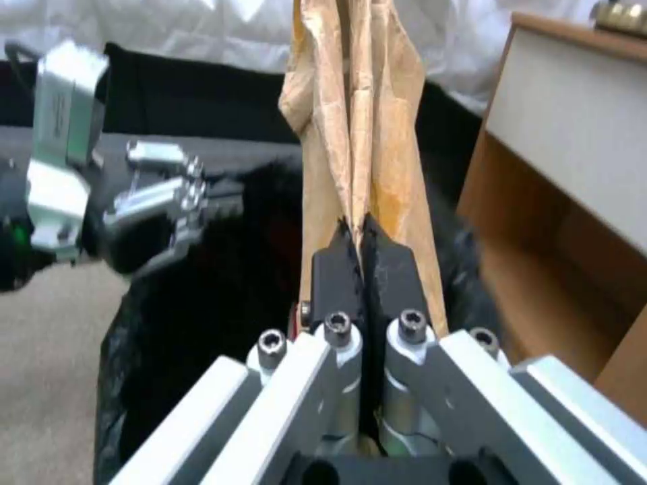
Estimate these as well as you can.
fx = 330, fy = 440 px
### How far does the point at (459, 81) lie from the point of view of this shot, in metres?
about 0.693 metres

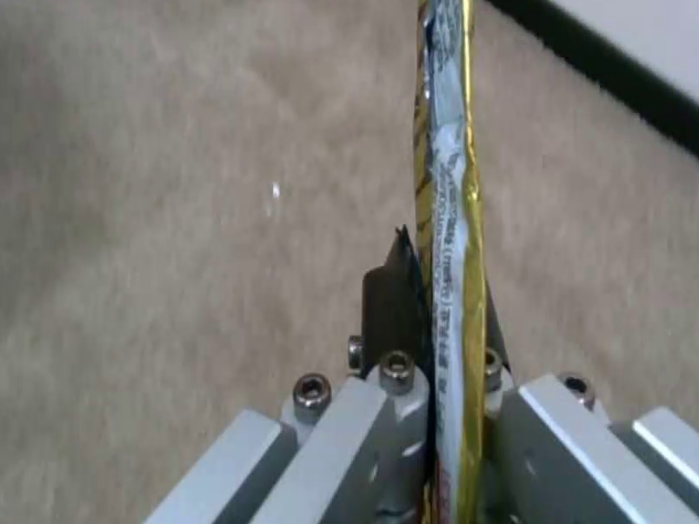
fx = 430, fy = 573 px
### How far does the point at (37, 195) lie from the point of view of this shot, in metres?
about 0.375 metres

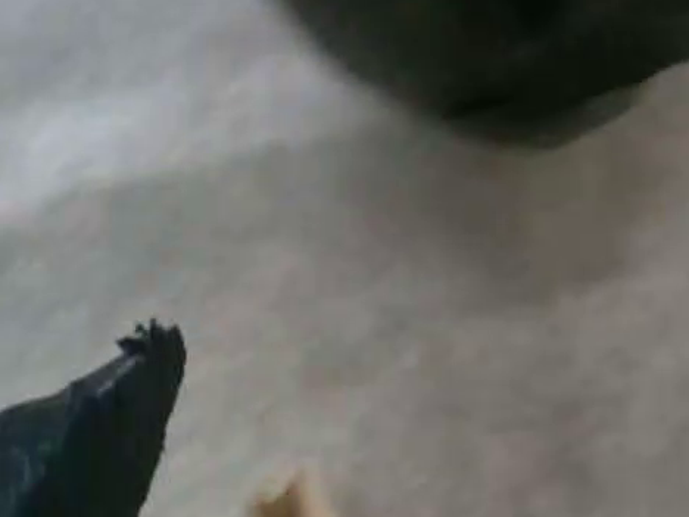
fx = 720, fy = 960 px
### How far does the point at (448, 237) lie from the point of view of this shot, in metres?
about 0.362 metres

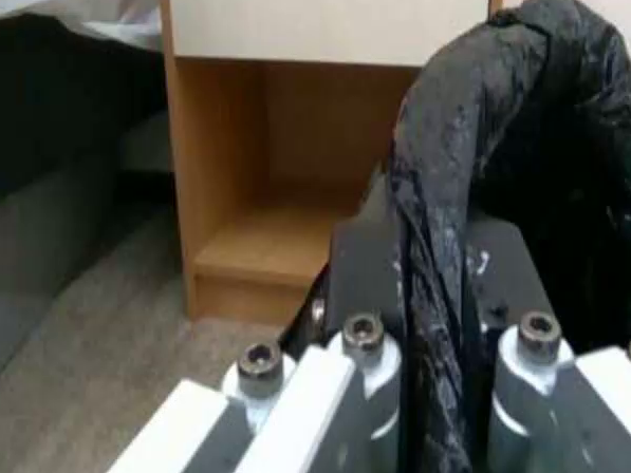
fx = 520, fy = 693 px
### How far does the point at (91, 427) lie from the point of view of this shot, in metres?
about 0.577 metres

